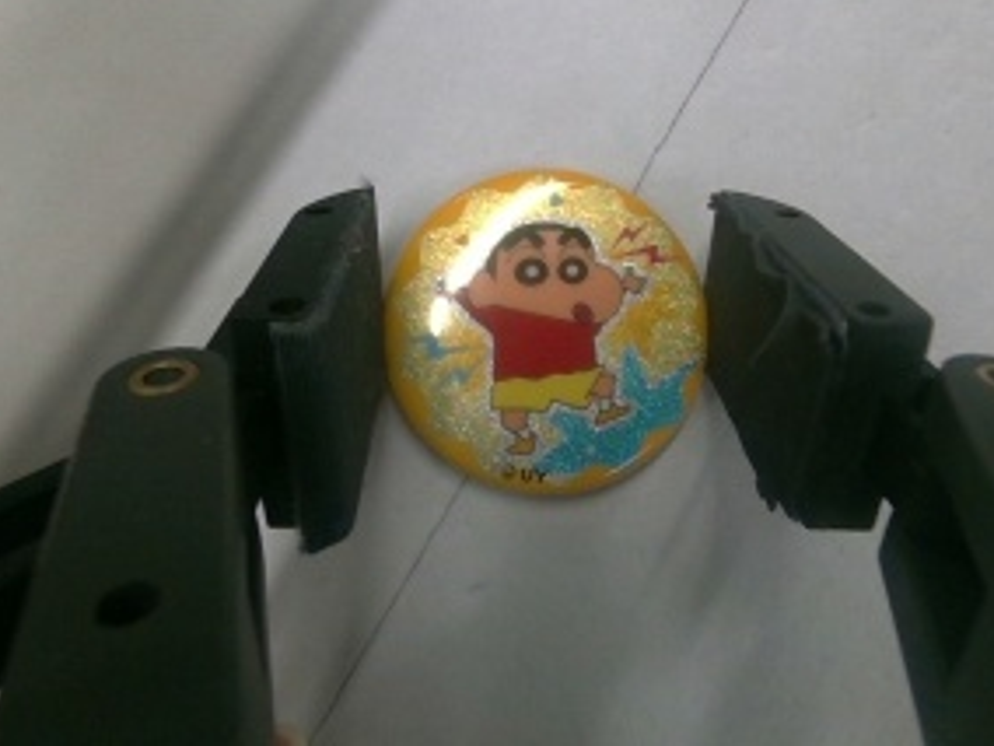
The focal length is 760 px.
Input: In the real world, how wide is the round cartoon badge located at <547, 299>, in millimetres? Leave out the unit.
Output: 40
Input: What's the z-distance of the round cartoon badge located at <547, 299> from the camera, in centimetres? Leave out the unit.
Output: 9
